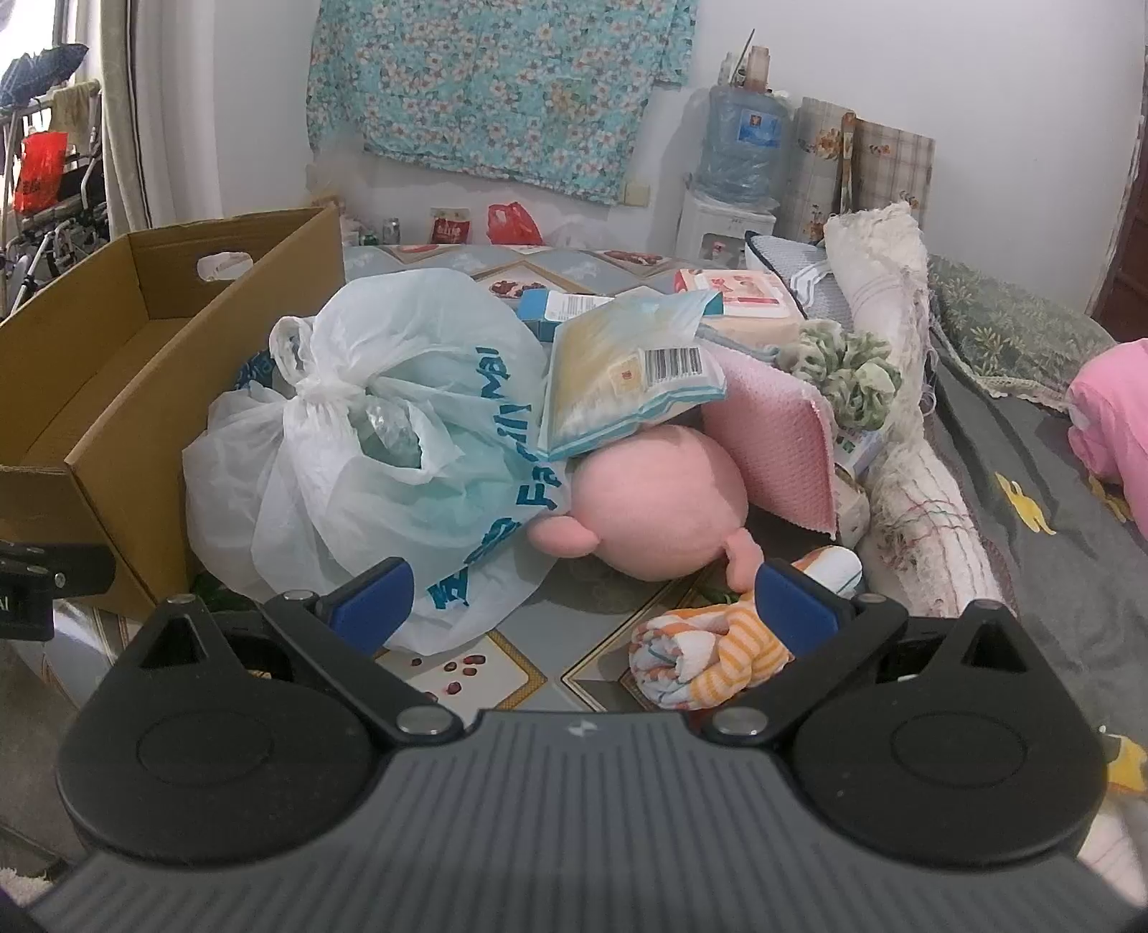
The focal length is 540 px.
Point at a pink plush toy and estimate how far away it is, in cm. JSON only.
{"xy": [661, 503], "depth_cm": 24.4}
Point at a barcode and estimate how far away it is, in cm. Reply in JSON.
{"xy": [674, 364], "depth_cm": 26.1}
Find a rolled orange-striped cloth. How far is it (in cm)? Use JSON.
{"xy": [709, 653], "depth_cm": 21.1}
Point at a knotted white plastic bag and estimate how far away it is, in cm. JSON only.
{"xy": [374, 446], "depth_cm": 21.6}
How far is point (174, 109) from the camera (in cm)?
103.2
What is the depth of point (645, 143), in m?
1.686
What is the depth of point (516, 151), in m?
1.699
